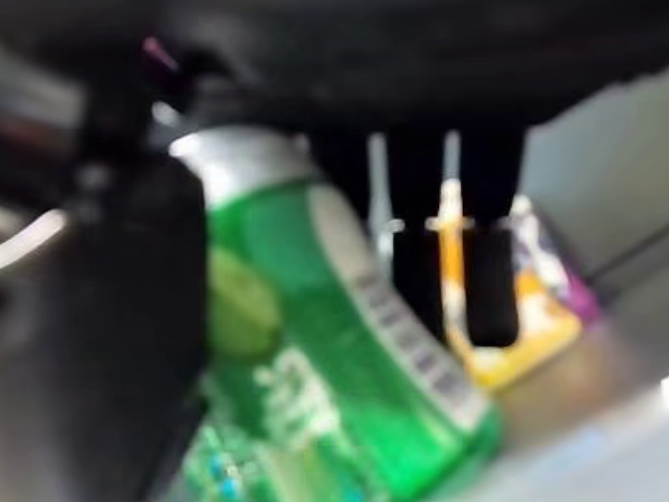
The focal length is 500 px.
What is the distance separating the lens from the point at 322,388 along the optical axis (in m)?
0.084

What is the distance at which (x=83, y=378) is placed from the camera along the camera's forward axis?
6.9cm

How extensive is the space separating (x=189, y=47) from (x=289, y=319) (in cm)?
4.3

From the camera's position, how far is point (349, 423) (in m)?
0.084

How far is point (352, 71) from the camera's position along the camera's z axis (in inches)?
2.58

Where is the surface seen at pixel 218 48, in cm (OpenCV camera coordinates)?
(-1.4, -2.5, 6.3)

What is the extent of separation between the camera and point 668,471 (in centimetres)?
8.4

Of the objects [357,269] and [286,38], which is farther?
[357,269]

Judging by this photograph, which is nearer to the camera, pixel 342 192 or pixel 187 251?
pixel 187 251

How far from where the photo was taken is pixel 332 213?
0.091 meters

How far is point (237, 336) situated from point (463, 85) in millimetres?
54

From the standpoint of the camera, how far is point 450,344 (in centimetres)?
11.9

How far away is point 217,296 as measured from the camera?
0.282 feet

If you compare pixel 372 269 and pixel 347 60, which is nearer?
pixel 347 60

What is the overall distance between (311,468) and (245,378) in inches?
0.73

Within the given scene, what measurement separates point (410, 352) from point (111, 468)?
48mm

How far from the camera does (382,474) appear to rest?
0.084m

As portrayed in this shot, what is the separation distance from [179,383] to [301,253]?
27 mm

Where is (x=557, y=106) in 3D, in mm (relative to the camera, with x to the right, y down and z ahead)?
(39, -25, 82)

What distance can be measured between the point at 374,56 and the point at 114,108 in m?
0.033

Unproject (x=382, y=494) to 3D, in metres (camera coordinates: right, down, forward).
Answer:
(0.008, 0.040, 0.084)
